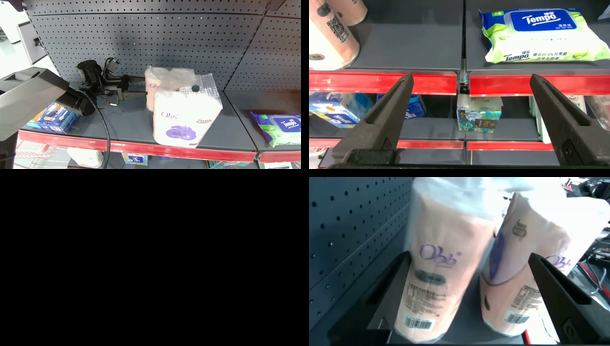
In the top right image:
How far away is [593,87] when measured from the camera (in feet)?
0.87

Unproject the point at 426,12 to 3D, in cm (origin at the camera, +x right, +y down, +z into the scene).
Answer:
(-7.8, -16.8, 36.1)

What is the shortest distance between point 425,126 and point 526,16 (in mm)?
526

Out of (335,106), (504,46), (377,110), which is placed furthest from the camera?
(335,106)

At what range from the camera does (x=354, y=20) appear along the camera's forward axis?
332mm

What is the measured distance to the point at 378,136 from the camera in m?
0.07

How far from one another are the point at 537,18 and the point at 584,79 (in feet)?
0.43

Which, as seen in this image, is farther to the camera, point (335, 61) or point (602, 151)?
point (335, 61)

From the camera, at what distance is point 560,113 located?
0.09 meters

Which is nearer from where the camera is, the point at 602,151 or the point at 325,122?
the point at 602,151

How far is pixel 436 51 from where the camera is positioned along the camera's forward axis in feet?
0.96

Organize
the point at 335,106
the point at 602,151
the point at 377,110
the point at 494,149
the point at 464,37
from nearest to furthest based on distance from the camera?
the point at 602,151
the point at 377,110
the point at 464,37
the point at 335,106
the point at 494,149

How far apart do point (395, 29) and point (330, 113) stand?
42.0 cm

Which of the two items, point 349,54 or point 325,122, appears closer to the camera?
point 349,54

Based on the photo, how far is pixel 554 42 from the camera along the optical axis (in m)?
0.24

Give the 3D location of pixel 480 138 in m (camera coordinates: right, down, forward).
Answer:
(0.082, 0.211, 0.593)

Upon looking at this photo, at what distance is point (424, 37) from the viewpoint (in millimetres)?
315

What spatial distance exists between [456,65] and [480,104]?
0.715 ft

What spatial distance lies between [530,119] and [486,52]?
458 mm

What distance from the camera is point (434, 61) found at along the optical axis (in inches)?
10.90

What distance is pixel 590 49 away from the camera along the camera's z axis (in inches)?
9.33

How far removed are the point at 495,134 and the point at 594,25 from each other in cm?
44.8

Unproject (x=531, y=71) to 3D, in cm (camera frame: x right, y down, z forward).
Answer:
(12.3, -2.2, 26.1)
